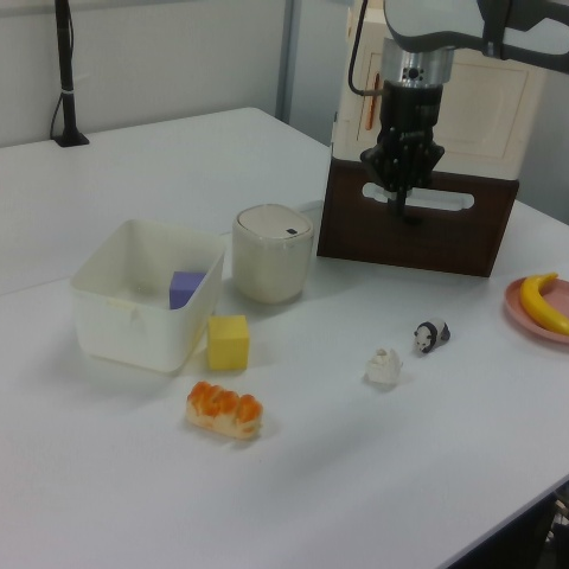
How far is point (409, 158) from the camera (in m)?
0.955
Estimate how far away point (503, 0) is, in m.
0.672
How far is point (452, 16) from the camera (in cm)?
71.0
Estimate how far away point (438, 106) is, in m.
0.913
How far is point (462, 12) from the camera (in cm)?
70.1
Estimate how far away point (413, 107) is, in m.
0.897
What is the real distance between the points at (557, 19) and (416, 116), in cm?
27.1
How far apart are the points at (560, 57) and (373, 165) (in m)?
0.310
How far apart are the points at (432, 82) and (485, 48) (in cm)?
18.2
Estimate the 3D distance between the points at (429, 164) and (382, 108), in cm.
10.7
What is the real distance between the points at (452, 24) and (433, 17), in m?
0.022
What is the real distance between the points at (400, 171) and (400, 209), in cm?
6.0
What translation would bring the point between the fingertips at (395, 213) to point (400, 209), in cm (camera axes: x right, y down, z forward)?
0.4, -0.5, -1.3
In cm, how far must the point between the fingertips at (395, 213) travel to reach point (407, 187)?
4.3
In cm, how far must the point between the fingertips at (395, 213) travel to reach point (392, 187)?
4.6
